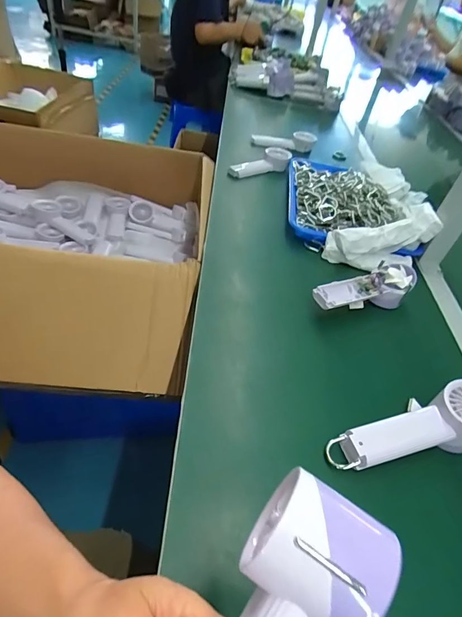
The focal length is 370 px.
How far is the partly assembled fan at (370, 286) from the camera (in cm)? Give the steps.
Opposite edges: (314, 288), (414, 286)
Actual size ≈ 15.3 cm
Size in pixels = √((414 - 314)² + (288 - 286)²) = 100 px
Distance = focal length × actual size / size in pixels = 370 × 15.3 / 100 = 56.6 cm
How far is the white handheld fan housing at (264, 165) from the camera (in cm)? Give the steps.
Opposite edges: (228, 168), (291, 157)
Actual size ≈ 14.7 cm
Size in pixels = √((291 - 228)² + (168 - 157)²) = 64 px
Distance = focal length × actual size / size in pixels = 370 × 14.7 / 64 = 85.0 cm
